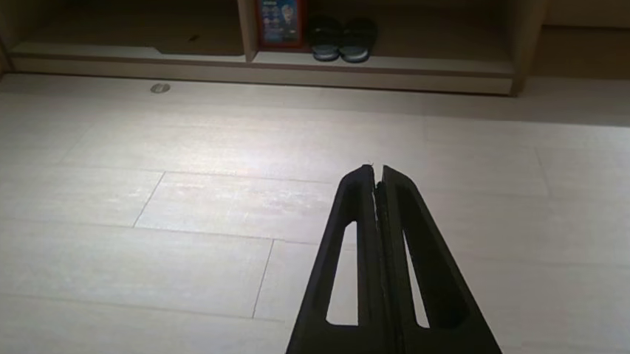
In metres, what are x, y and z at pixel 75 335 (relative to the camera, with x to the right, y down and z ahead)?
(-0.427, 0.285, 0.855)

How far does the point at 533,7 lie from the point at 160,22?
3.936ft

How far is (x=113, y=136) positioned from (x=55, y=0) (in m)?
0.785

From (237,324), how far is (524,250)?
0.592m

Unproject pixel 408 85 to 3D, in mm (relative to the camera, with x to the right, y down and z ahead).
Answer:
(285, -276, 1444)

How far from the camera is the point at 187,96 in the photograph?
1468 mm

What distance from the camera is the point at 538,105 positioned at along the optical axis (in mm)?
1379

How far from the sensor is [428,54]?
4.866 ft

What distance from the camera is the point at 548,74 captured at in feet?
4.972

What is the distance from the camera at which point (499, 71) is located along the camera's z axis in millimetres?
1386

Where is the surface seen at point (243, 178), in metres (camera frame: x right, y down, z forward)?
(-0.170, 0.005, 1.167)

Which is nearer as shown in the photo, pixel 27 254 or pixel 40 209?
pixel 27 254

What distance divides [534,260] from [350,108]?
0.676 metres

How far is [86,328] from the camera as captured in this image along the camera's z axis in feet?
2.845

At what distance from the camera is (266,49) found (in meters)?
1.528

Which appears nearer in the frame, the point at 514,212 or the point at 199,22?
the point at 514,212

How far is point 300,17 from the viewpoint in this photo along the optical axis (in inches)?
57.92

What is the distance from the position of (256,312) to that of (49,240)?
500 mm

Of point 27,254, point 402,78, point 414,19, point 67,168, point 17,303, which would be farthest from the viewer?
point 414,19

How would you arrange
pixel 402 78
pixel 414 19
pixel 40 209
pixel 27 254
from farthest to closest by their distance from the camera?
1. pixel 414 19
2. pixel 402 78
3. pixel 40 209
4. pixel 27 254

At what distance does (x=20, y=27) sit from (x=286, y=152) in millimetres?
1058

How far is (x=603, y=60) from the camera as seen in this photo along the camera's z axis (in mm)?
1569

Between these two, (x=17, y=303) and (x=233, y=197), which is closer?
(x=17, y=303)
